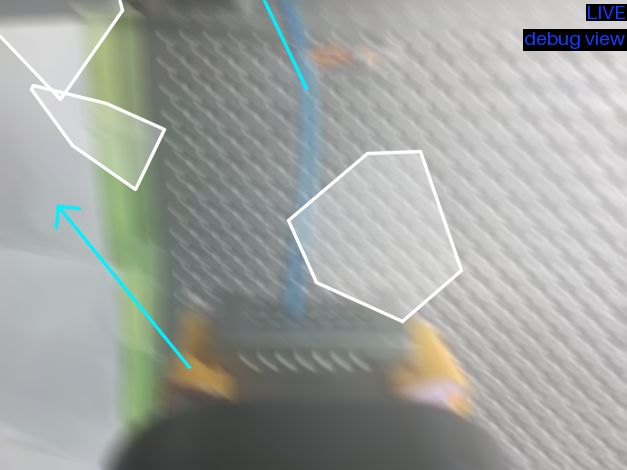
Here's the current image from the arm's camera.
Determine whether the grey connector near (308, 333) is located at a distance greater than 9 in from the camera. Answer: no
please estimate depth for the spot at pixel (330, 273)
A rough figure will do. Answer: about 19 in
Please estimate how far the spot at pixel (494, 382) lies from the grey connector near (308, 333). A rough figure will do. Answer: about 15 in
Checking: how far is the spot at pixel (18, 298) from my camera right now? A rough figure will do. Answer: about 23 in
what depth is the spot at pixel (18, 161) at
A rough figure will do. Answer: about 21 in
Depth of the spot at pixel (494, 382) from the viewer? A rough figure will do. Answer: about 19 in
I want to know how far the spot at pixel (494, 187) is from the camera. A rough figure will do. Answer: about 17 in
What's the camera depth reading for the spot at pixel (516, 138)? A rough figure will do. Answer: about 16 in
